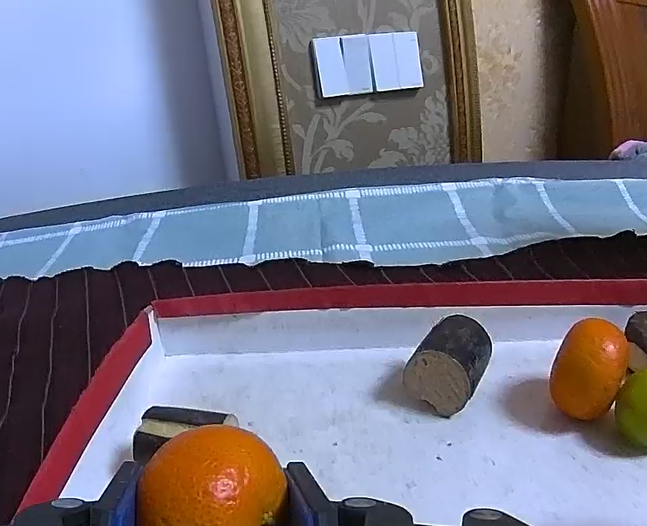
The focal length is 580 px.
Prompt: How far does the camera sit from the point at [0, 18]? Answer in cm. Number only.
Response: 71.1

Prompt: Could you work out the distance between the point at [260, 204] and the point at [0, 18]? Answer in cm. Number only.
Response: 54.7

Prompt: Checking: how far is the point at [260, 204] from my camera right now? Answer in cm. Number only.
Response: 52.7

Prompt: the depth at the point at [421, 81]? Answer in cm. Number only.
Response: 87.0

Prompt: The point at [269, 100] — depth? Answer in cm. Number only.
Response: 78.9

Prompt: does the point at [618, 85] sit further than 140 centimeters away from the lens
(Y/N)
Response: N

